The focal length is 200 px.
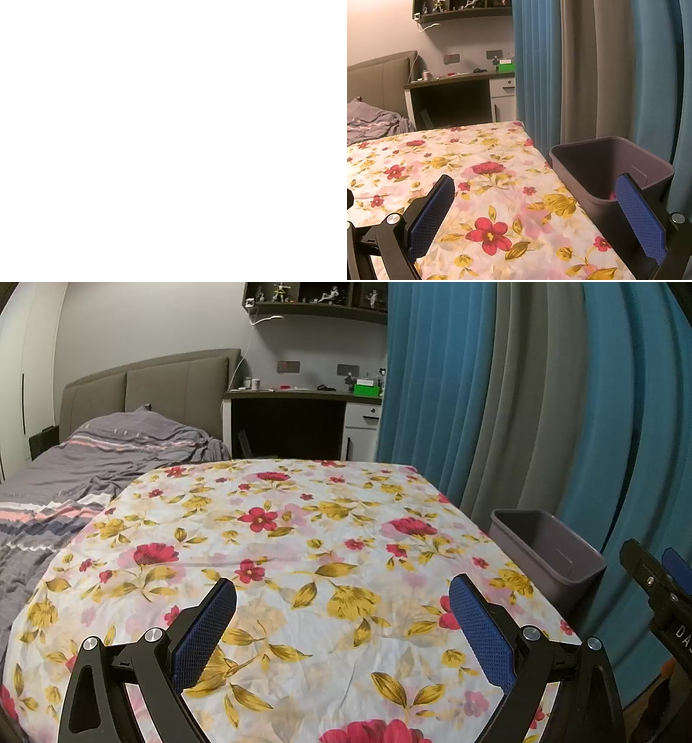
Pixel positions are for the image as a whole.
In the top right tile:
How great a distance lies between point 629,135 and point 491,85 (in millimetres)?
1214

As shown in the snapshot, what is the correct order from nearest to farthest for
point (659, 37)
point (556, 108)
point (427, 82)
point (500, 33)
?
1. point (659, 37)
2. point (556, 108)
3. point (427, 82)
4. point (500, 33)

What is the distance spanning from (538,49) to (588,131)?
1.680 feet

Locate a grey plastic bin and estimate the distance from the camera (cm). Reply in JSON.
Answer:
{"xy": [603, 167], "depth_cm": 53.0}

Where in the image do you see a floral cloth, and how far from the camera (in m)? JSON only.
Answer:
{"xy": [484, 189], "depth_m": 0.400}

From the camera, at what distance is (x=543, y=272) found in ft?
0.71

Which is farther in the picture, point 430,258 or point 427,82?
point 427,82

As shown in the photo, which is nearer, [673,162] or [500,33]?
[673,162]

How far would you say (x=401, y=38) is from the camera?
1623 millimetres

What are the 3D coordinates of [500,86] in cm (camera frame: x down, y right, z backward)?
(-41.7, -14.8, -152.2)

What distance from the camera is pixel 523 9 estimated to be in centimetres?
104.8

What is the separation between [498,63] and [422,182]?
5.701 ft

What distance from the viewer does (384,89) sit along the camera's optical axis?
153.5 centimetres

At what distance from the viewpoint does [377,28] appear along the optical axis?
1.49m

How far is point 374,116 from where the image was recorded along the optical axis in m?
1.41

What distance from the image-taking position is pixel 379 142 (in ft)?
2.18

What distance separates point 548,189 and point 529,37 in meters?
0.91

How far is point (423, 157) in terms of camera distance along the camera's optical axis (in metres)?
0.54

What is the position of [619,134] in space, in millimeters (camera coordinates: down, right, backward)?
(-12, 284, -518)
